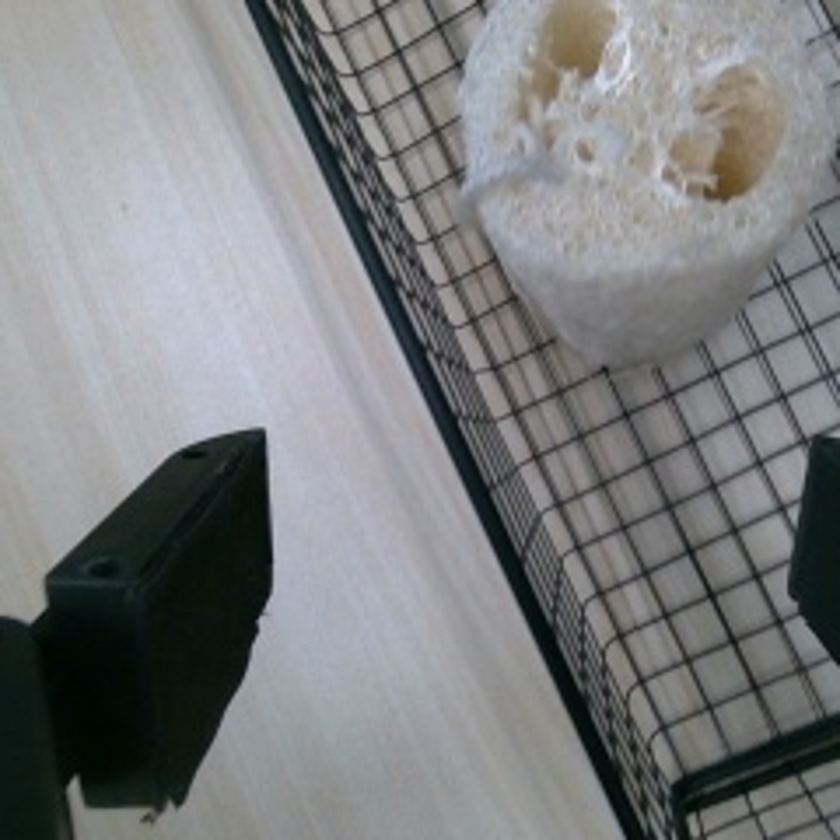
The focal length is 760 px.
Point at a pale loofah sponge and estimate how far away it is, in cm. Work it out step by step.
Position in the image: (652, 131)
Endpoints: (467, 183), (817, 183)
Size in pixels = 817 - 467 = 350 px
True size: about 5.5 cm
Distance from the camera = focal length * true size / size in pixels = 760 * 5.5 / 350 = 11.9 cm
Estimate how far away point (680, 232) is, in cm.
11.7
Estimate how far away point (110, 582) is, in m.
0.064
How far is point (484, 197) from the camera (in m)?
0.118
